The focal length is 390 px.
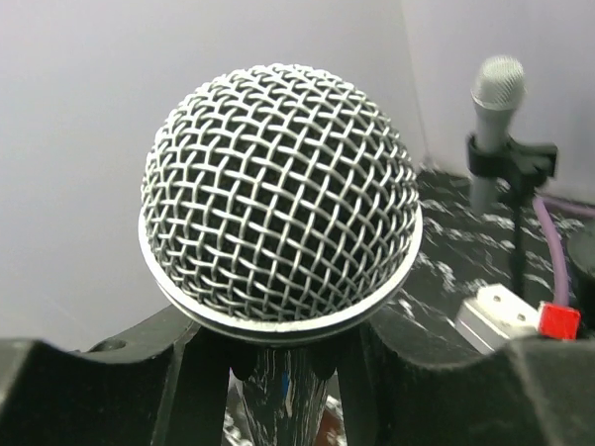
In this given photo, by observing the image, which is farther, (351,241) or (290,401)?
(290,401)

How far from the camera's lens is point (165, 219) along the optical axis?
0.072m

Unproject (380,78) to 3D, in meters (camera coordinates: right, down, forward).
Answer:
(0.169, -0.294, 0.794)

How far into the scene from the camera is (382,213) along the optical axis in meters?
0.073

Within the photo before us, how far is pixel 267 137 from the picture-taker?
67 mm

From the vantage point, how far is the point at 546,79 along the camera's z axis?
2.186ft

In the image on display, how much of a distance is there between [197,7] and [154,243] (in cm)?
54.4

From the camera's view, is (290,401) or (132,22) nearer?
(290,401)

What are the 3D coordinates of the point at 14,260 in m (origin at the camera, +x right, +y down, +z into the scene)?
(-0.343, 0.046, 0.456)

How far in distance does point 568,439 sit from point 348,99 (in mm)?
60

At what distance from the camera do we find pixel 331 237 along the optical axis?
69 mm

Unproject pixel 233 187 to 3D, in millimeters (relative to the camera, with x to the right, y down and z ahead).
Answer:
(-11, -6, 67)

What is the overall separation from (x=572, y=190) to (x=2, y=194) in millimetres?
936

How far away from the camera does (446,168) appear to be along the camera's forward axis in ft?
3.147

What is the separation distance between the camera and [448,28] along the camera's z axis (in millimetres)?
725

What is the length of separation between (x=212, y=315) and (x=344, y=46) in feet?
2.370

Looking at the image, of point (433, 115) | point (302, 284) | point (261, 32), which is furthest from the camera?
point (433, 115)

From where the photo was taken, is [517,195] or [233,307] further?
[517,195]

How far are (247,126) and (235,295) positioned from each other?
3.1cm

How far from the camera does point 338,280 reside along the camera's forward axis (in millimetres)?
72

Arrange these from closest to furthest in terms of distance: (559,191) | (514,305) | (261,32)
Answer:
1. (514,305)
2. (261,32)
3. (559,191)

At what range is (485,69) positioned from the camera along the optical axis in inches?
15.43

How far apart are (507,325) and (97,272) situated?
1.621 feet
